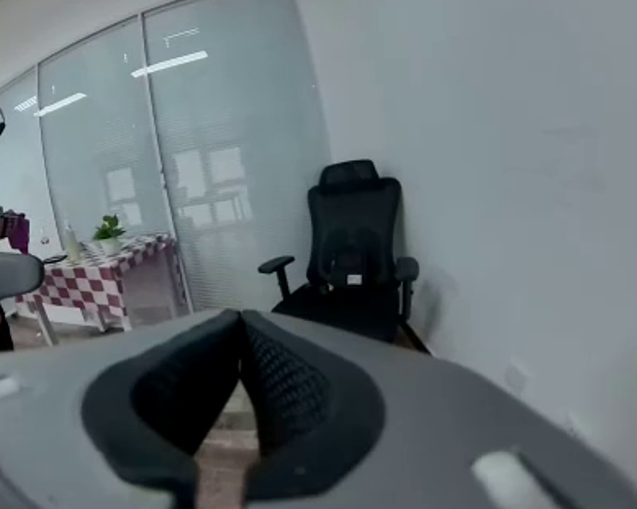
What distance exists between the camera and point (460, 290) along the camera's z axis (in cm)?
105.0

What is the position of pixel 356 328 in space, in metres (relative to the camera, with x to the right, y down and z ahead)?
(0.156, 0.297, 1.058)

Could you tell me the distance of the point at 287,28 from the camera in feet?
3.812

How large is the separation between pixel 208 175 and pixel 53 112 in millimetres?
1485

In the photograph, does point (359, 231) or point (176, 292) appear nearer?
point (359, 231)

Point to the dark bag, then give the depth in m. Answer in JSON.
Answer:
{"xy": [352, 293], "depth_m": 1.311}

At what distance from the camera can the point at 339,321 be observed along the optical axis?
1.099 m

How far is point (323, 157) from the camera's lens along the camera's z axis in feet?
4.904

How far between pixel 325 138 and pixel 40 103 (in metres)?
2.341

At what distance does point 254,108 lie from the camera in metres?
1.302

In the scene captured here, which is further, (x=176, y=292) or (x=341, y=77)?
(x=176, y=292)

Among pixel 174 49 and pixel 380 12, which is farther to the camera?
pixel 174 49

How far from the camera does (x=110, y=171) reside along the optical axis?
1.238 m

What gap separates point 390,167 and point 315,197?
18.59 inches

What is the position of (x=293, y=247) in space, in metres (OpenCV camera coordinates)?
(-0.158, -0.040, 1.654)

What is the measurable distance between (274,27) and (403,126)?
104.7 cm

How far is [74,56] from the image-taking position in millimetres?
845

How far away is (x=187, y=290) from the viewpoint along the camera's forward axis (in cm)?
164.0
